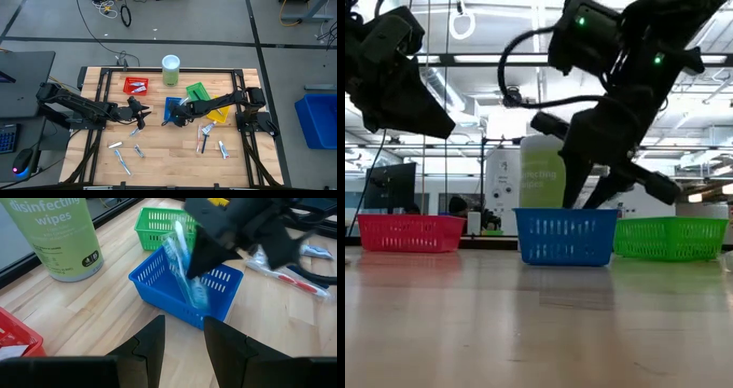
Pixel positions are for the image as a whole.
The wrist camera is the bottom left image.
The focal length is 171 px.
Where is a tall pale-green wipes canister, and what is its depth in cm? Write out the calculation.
Position in the image: (55, 241)
Endpoints: (32, 246), (87, 208)
Span in the image = √((87 - 32)² + (246 - 208)²) = 67 px
Actual span ≈ 10.4 cm
Depth = focal length · actual span / span in the image = 171 · 10.4 / 67 = 26.5 cm
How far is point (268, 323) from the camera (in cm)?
28.4
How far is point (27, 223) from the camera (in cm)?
23.2
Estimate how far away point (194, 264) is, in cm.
25.3
